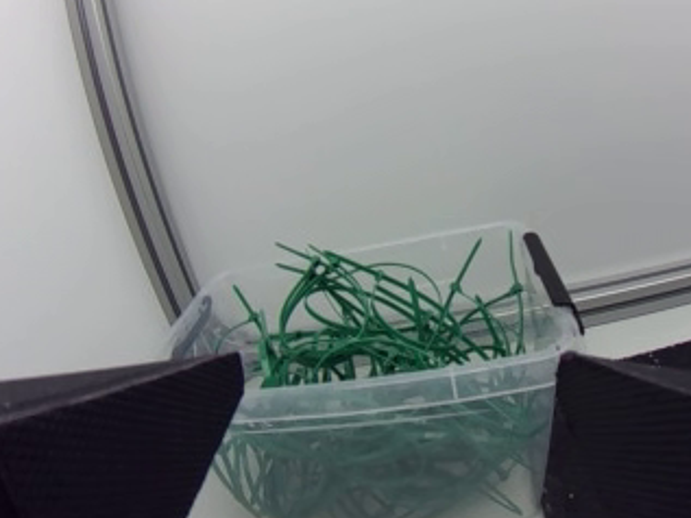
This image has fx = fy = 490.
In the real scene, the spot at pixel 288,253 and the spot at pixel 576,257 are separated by 33.3 cm, point to point.
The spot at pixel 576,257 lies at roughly 52.3 cm from the camera.
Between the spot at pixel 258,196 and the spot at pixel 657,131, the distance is 45.1 cm.
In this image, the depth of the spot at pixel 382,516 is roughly 33.2 cm.
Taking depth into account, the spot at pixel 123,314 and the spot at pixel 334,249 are 24.9 cm apart.
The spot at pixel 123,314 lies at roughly 49.8 cm from the camera.
